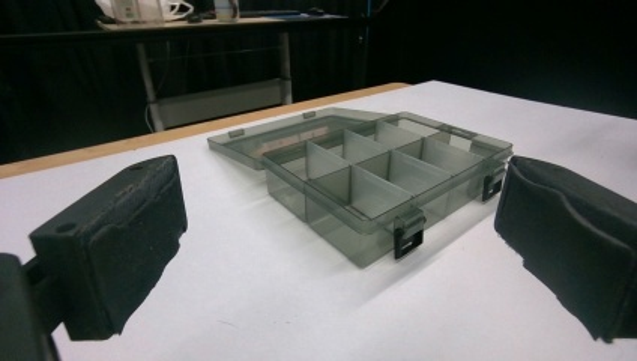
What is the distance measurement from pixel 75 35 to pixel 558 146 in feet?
3.88

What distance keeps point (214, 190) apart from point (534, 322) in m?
0.27

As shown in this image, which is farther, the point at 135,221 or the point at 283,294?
the point at 283,294

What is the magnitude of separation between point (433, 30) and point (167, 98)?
1.35 meters

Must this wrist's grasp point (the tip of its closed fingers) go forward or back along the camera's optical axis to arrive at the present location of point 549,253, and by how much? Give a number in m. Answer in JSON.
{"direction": "back", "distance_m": 0.039}

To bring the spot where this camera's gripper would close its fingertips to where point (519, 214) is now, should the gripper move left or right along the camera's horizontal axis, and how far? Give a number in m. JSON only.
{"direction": "right", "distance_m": 0.040}

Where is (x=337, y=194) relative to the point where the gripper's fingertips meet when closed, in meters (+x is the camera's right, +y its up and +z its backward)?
(0.006, -0.010, -0.160)

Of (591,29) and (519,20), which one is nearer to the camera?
(591,29)

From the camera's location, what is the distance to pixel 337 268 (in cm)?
22.4

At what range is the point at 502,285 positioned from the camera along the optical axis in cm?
21.0

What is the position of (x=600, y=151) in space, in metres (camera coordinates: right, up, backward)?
(0.338, 0.035, -0.388)

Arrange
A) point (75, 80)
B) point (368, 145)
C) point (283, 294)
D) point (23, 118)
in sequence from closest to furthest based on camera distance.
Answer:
point (283, 294) < point (368, 145) < point (23, 118) < point (75, 80)

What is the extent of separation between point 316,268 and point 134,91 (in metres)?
1.70

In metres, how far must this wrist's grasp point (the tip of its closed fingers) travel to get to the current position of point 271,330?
0.11

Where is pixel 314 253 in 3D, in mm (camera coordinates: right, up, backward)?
(-3, -53, -237)

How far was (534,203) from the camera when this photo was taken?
7.6cm

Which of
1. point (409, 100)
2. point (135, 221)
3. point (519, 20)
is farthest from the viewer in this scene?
point (519, 20)

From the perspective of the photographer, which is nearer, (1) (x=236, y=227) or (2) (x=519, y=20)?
(1) (x=236, y=227)

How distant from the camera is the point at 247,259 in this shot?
232mm

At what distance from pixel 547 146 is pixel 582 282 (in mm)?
412

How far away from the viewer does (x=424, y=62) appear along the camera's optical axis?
124.9 cm

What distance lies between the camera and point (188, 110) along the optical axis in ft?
5.80

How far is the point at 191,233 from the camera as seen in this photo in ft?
0.84

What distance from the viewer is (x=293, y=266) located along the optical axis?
225mm

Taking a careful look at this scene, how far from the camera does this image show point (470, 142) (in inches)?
13.14

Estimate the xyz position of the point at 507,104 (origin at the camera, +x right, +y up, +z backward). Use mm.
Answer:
(323, 130, -555)
